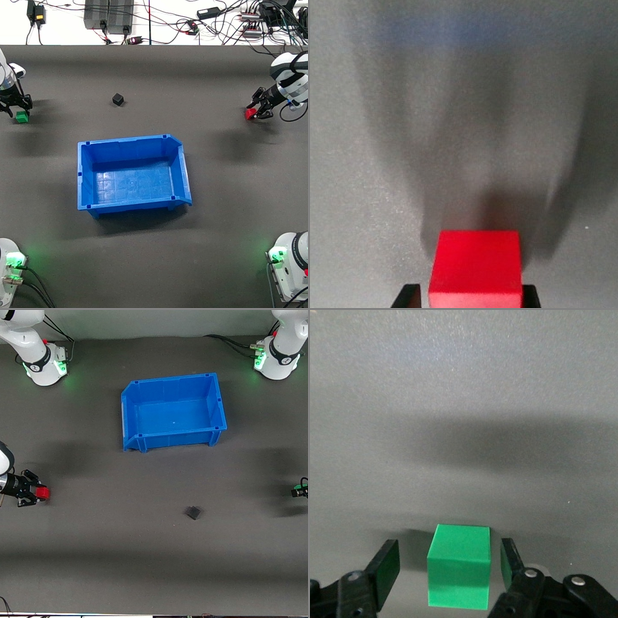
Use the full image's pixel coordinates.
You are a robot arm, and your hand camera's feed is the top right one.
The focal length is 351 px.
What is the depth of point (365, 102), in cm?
12.7
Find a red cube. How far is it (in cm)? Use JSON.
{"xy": [475, 286], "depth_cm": 13.3}
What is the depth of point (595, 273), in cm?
17.2
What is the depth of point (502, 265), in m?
0.142
